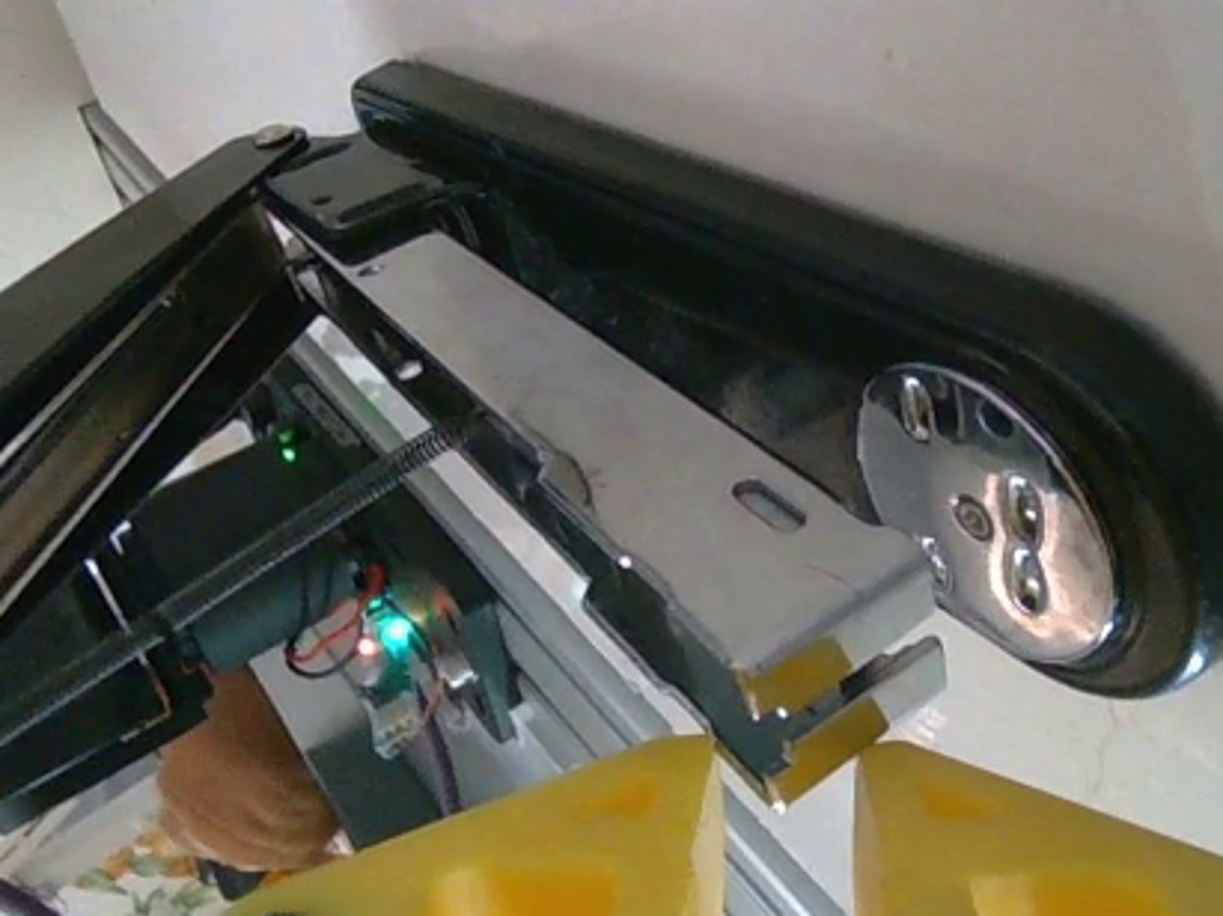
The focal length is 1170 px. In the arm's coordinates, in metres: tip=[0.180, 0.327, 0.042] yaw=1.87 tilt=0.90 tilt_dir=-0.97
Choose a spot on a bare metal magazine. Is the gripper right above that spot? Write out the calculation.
Bare metal magazine: pixel (611, 438)
Where the gripper would land: (793, 789)
Offset right in the picture ≈ -0.032 m
Offset up in the picture ≈ 0.013 m
Picture right, in the arm's axes = (cos(yaw), sin(yaw)) = (cos(1.87), sin(1.87)) = (-0.295, 0.956)
Picture up, in the arm's axes = (-sin(yaw), cos(yaw)) = (-0.956, -0.295)
Move = offset right * picture right + offset up * picture up = -0.032 * (-0.295, 0.956) + 0.013 * (-0.956, -0.295) = (-0.003, -0.034) m
Goal = tip + move = (0.180, 0.327) + (-0.003, -0.034) = (0.177, 0.293) m
Distance to move = sqrt((-0.003)^2 + (-0.034)^2) = 0.034 m
Lined up (within 0.02 m)? 0.034 >= 0.02, so no
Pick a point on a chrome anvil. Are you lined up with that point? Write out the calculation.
Chrome anvil: pixel (998, 521)
Where the gripper would land: (793, 789)
Offset right in the picture ≈ 0.000 m
Offset up in the picture ≈ 0.017 m
Picture right, in the arm's axes = (cos(yaw), sin(yaw)) = (cos(1.87), sin(1.87)) = (-0.295, 0.956)
Picture up, in the arm's axes = (-sin(yaw), cos(yaw)) = (-0.956, -0.295)
Move = offset right * picture right + offset up * picture up = 0.000 * (-0.295, 0.956) + 0.017 * (-0.956, -0.295) = (-0.016, -0.005) m
Goal = tip + move = (0.180, 0.327) + (-0.016, -0.005) = (0.164, 0.322) m
Distance to move = sqrt((-0.016)^2 + (-0.005)^2) = 0.017 m
Lined up (within 0.02 m)? 0.017 < 0.02, so yes
